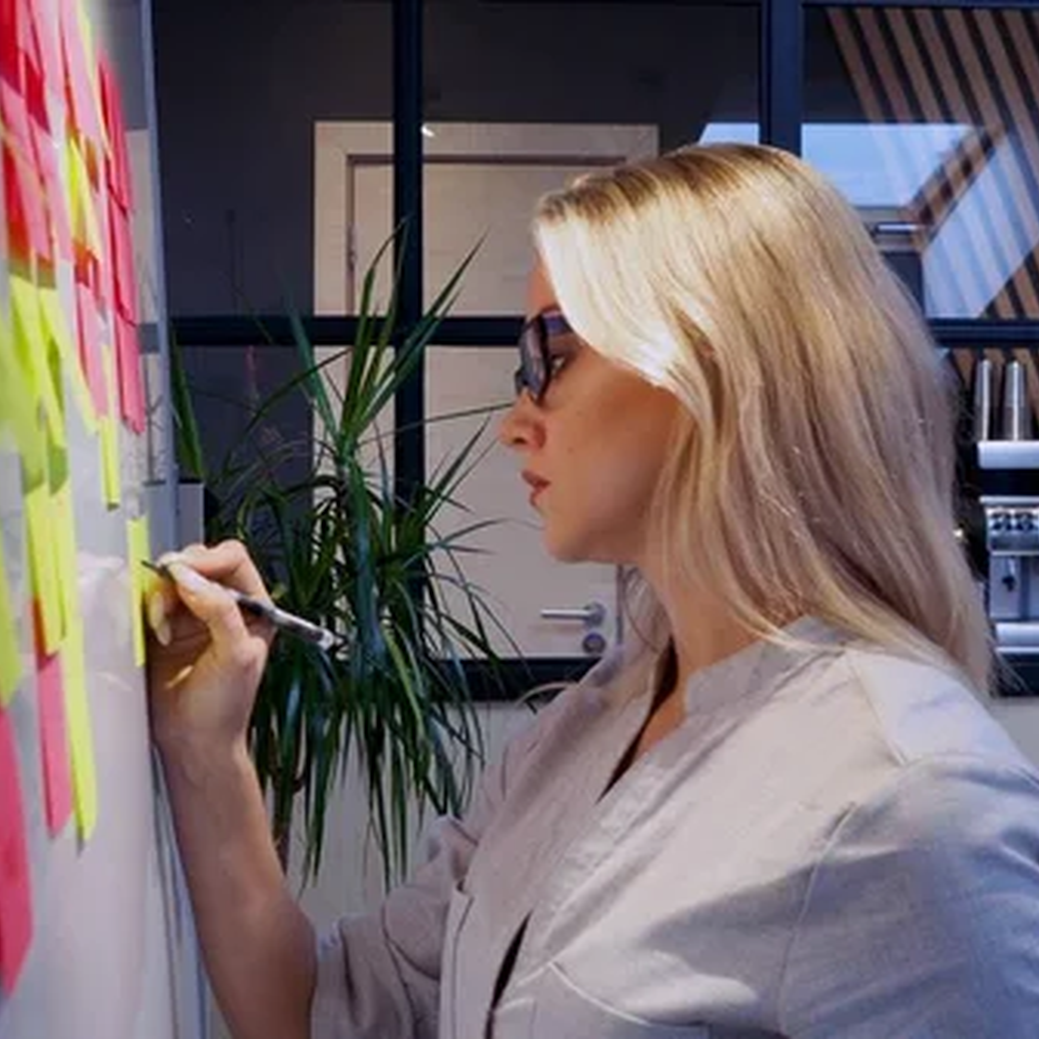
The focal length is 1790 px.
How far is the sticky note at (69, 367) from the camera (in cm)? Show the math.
Edge pixels: (45, 287), (90, 428)
Real span ≈ 5.8 cm
Apparent span = √((90 - 45)² + (428 - 287)²) = 148 px
Depth = focal length × real span / apparent span = 1790 × 5.8 / 148 = 70.1 cm
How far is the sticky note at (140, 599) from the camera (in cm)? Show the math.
Edge pixels: (137, 516), (144, 663)
Real span ≈ 8.7 cm
Apparent span = √((144 - 137)² + (663 - 516)²) = 147 px
Depth = focal length × real span / apparent span = 1790 × 8.7 / 147 = 105.9 cm
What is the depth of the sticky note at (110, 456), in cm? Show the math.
Edge pixels: (109, 416), (115, 508)
Real span ≈ 4.6 cm
Apparent span = √((115 - 109)² + (508 - 416)²) = 92 px
Depth = focal length × real span / apparent span = 1790 × 4.6 / 92 = 89.5 cm
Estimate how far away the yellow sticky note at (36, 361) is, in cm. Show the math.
Edge pixels: (16, 276), (61, 447)
Real span ≈ 6.1 cm
Apparent span = √((61 - 16)² + (447 - 276)²) = 177 px
Depth = focal length × real span / apparent span = 1790 × 6.1 / 177 = 61.7 cm
